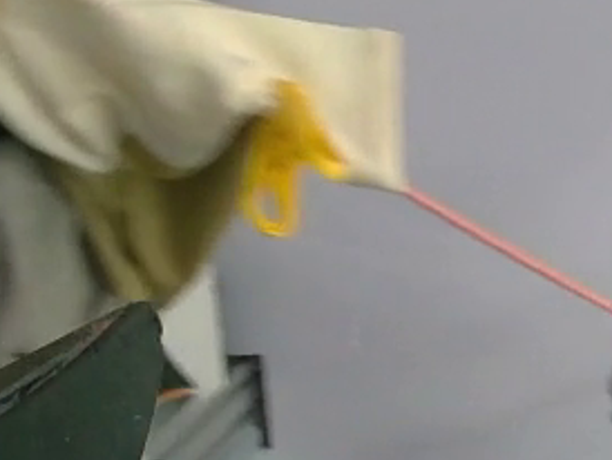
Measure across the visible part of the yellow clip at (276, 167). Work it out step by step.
True size ~ 4.1 cm
Opposite edges: (237, 209), (321, 119)
Size in the image = sqrt((321 - 237)**2 + (209 - 119)**2) = 123 px
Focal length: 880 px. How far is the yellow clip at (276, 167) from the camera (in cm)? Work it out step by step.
Depth = focal length * true size / size in the image = 880 * 4.1 / 123 = 29.3 cm
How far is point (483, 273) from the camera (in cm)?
79.0
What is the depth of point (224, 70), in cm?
26.7
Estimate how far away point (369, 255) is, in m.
0.801
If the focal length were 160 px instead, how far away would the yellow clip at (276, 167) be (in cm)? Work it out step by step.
Depth = focal length * true size / size in the image = 160 * 4.1 / 123 = 5.3 cm
